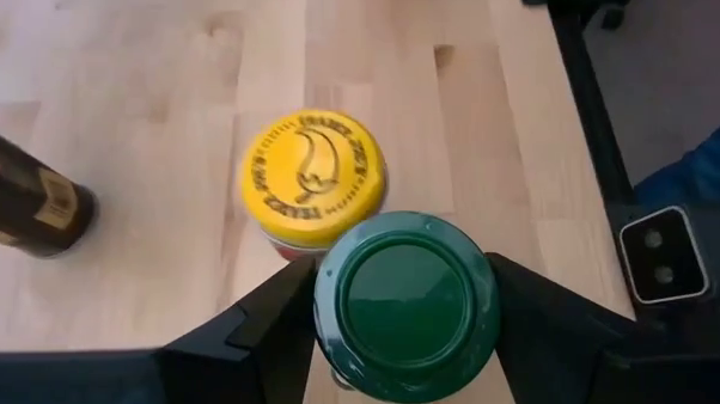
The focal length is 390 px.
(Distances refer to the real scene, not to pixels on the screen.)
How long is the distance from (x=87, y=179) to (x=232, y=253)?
0.369 feet

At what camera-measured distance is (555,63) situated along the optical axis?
0.28 meters

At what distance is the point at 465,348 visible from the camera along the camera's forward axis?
0.279 feet

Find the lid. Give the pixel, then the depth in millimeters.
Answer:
[331,348], 87 millimeters

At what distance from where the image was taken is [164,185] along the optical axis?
246mm

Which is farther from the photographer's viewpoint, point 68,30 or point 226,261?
point 68,30

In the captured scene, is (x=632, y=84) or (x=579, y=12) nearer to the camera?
(x=579, y=12)

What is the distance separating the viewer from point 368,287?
0.296 feet

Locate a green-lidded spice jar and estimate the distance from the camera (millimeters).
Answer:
(407, 304), 88 millimeters

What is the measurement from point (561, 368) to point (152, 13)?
1.169 feet

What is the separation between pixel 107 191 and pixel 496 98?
264 millimetres

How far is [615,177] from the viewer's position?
0.793ft

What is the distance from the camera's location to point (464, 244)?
9.3cm

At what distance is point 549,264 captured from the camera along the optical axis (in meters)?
0.22

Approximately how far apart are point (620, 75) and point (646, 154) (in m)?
0.30

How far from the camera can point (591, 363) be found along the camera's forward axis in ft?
0.20

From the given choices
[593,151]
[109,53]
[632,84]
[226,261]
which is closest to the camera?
[226,261]

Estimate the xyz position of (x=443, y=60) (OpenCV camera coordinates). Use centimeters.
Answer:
(6.0, -10.2, 28.0)

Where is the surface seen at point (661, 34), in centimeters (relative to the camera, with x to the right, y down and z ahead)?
(105.5, -58.7, 135.3)
